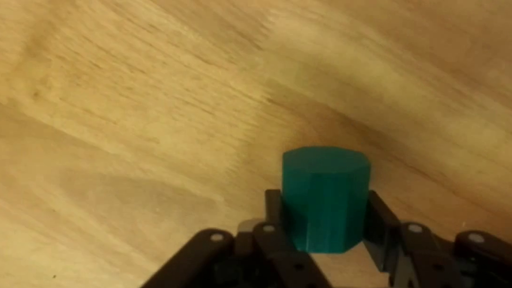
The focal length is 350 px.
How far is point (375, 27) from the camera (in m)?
0.16
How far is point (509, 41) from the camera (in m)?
0.16
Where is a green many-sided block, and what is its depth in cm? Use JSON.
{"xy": [326, 203], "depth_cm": 14.3}
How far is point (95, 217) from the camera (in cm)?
21.7
